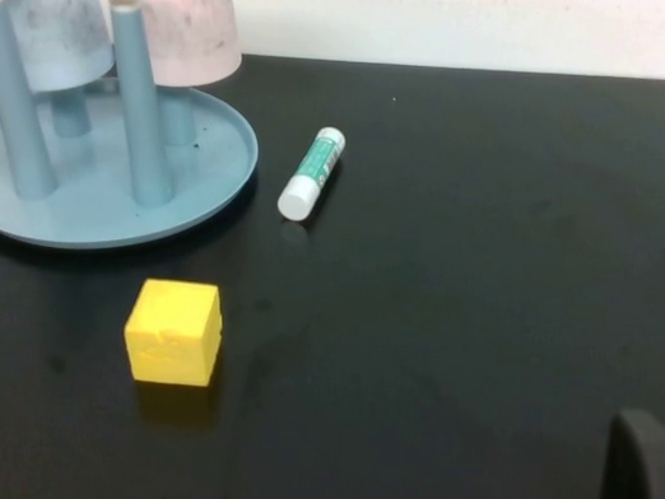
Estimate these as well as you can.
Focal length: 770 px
farther target (the spot at <500, 204>, the spot at <626, 63>) = The spot at <626, 63>
the spot at <460, 87> camera depth = 0.591 meters
camera depth of the spot at <357, 99> = 0.567 meters
nearer of the spot at <342, 493> and the spot at <423, 35> = The spot at <342, 493>
